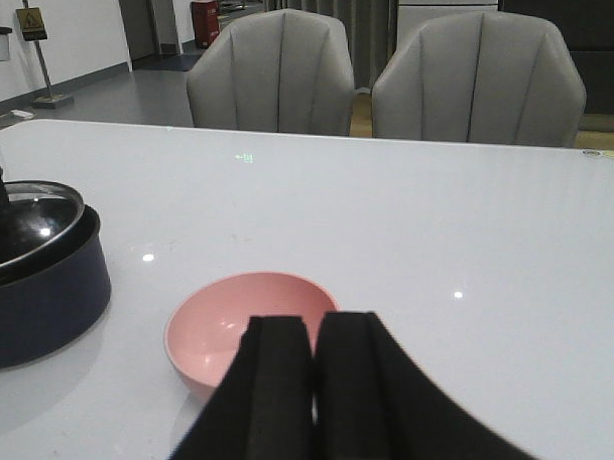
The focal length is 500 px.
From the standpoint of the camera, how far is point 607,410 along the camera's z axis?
0.375 metres

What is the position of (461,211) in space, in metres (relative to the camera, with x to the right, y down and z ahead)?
(0.203, -0.024, 0.657)

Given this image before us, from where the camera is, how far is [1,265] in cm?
38.6

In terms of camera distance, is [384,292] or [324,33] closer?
[384,292]

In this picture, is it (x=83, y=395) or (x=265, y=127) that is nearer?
(x=83, y=395)

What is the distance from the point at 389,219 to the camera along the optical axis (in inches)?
25.31

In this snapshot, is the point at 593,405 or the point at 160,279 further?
the point at 160,279

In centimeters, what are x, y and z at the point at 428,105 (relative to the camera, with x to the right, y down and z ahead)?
(31.1, -31.9, 126.5)

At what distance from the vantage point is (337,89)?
49.92 inches

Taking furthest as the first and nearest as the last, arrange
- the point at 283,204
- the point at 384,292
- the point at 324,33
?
the point at 324,33 → the point at 283,204 → the point at 384,292

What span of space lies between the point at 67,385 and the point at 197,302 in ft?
0.403

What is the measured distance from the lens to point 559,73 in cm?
110.3

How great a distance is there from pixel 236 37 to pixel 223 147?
2.069 feet

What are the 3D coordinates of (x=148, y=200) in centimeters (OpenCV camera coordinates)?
(-22.8, -4.2, 71.3)

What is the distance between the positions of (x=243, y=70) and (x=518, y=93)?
0.732 metres

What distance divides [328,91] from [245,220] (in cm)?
75.1

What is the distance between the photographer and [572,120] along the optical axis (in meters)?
1.087

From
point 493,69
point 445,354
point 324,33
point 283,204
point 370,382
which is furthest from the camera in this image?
point 324,33

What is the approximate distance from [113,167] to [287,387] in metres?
0.821

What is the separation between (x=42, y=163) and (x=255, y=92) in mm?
710

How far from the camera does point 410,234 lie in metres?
0.610

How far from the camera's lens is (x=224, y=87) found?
4.611 feet

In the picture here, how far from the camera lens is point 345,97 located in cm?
125.4
